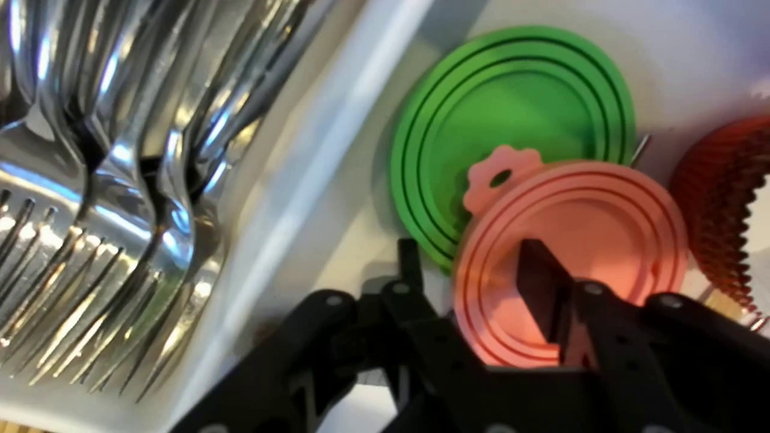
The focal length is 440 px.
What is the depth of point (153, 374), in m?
0.138
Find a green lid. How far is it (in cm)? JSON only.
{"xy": [522, 91], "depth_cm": 14.3}
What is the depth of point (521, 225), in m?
0.153
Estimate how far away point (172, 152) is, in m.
0.127
